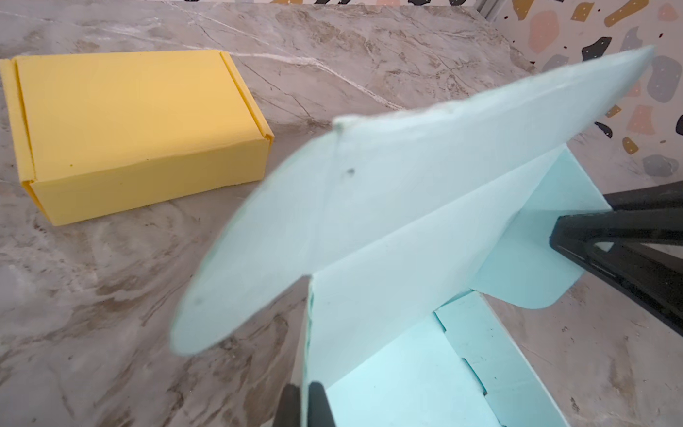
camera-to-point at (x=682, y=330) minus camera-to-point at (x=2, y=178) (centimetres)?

-4.5 cm

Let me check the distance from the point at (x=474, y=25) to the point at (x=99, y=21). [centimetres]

57.4 cm

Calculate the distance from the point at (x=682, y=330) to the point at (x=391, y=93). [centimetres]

32.4 cm

